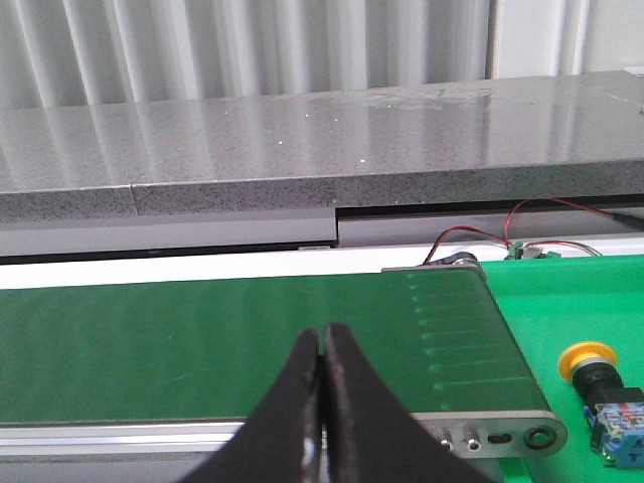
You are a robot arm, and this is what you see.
Query: If the button at pixel 601,390 were mistakenly moved to exactly where the dark green conveyor belt at pixel 202,343 is, would it shift to the right or left?
Result: Left.
Query: To approach the dark green conveyor belt at pixel 202,343 from the side away from the button at pixel 601,390, do I come in from the right or left, in the camera view?
Result: Left.
